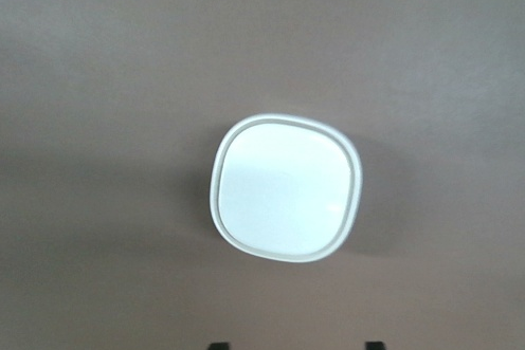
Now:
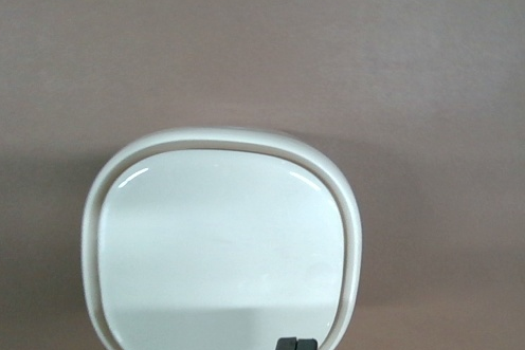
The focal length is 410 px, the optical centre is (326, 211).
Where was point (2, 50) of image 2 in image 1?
[163, 57]
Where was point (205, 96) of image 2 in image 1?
[278, 99]
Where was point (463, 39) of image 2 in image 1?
[449, 81]
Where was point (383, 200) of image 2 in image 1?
[384, 181]
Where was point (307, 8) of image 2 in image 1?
[349, 52]
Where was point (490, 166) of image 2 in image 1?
[460, 168]
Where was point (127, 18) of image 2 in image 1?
[239, 46]
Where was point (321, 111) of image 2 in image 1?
[350, 117]
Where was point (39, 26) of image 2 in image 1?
[187, 46]
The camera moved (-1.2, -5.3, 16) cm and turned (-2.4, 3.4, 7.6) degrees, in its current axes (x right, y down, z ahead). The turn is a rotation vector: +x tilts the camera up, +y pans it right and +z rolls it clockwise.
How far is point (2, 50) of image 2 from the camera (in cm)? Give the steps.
Same point in image 1: (163, 57)
Lens distortion: small
With the camera's turn undone = (163, 57) rotated by (2.4, -3.4, -7.6) degrees = (110, 58)
Shift in x = 110 - 2 = 108 px
Pixels from centre = 110 - 326 = -216 px
Depth = (focal length * move right - pixels from centre * move ahead) / shift = (410 * (-1.2) - (-216) * 16) / 108 = (-492 - (-3456)) / 108 = 2964 / 108 = 27.4 cm
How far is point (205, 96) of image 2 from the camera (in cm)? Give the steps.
Same point in image 1: (278, 99)
Lens distortion: small
With the camera's turn undone = (278, 99) rotated by (2.4, -3.4, -7.6) degrees = (237, 88)
Shift in x = 237 - 205 = 32 px
Pixels from centre = 237 - 326 = -89 px
Depth = (focal length * move right - pixels from centre * move ahead) / shift = (410 * (-1.2) - (-89) * 16) / 32 = (-492 - (-1424)) / 32 = 932 / 32 = 29.1 cm
